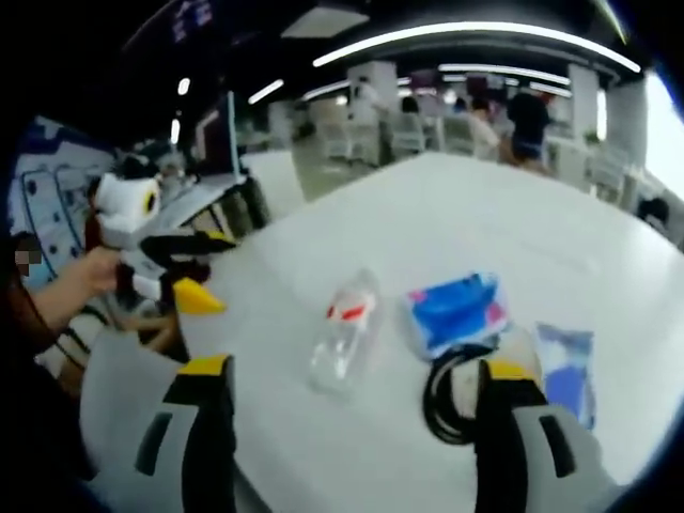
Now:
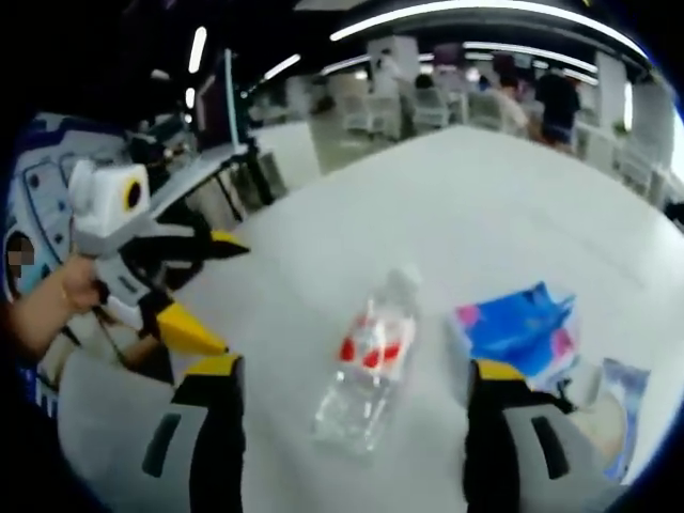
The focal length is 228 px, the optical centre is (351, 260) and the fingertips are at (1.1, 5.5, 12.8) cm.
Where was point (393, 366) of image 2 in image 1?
[363, 331]
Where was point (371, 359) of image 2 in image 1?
[346, 327]
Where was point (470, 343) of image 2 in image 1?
[418, 314]
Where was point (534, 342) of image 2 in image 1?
[468, 312]
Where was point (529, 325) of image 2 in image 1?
[464, 301]
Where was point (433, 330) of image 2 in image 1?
[391, 308]
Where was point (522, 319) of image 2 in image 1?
[459, 297]
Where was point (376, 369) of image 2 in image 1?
[351, 333]
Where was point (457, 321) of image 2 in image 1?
[409, 300]
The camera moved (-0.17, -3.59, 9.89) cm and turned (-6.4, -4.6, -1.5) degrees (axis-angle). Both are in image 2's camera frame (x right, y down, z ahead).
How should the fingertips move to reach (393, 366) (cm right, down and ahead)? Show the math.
In image 1: (363, 331)
Lens distortion: too large to triangulate
Estimated depth ≈ 14.2 cm
Right of the camera ≈ 2.9 cm
Down from the camera ≈ 7.2 cm
Offset = (right, down, depth) - fingertips = (2.9, 7.2, 14.2) - (1.1, 5.5, 12.8) = (1.8, 1.7, 1.4) cm
Would closing now pinch that exact spot? maybe
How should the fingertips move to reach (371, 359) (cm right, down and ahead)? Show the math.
In image 1: (346, 327)
Lens distortion: too large to triangulate
Estimated depth ≈ 14.4 cm
Right of the camera ≈ 1.3 cm
Down from the camera ≈ 6.7 cm
Offset = (right, down, depth) - fingertips = (1.3, 6.7, 14.4) - (1.1, 5.5, 12.8) = (0.2, 1.2, 1.6) cm
Would closing now pinch that exact spot? no
